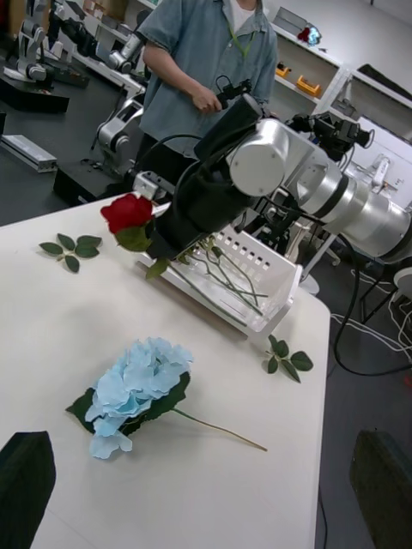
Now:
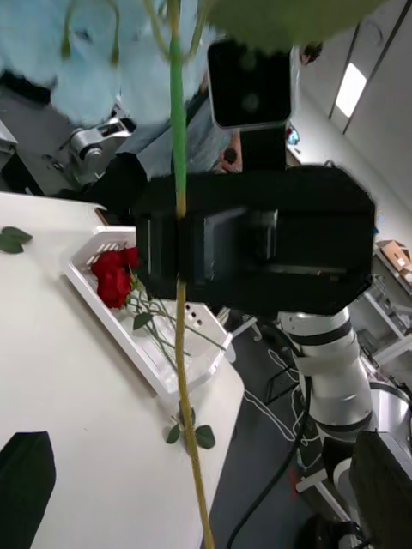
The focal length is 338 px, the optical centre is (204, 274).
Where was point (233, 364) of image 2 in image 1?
[316, 294]
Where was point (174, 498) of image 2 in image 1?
[288, 414]
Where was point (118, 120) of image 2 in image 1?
[132, 100]
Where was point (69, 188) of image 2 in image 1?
[113, 182]
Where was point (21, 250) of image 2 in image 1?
[97, 252]
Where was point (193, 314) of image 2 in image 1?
[259, 258]
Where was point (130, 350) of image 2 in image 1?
[212, 306]
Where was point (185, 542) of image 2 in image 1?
[307, 445]
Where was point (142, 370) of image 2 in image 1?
[228, 319]
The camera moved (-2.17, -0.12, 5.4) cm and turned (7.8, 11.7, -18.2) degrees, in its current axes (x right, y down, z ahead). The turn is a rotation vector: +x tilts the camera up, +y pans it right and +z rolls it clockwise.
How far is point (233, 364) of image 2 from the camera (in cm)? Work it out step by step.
In image 1: (316, 294)
Lens distortion: small
Without the rotation = (316, 294) rotated by (-7.8, -11.7, 18.2) degrees = (227, 361)
Parallax in x = 227 - 233 = -6 px, too small to triangulate
Estimated depth ≈ 299.0 cm
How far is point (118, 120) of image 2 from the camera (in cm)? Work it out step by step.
In image 1: (132, 100)
Lens distortion: small
Without the rotation = (132, 100) rotated by (-7.8, -11.7, 18.2) degrees = (116, 124)
Parallax in y = 124 - 120 = 4 px, too small to triangulate
Estimated depth ≈ 207.6 cm
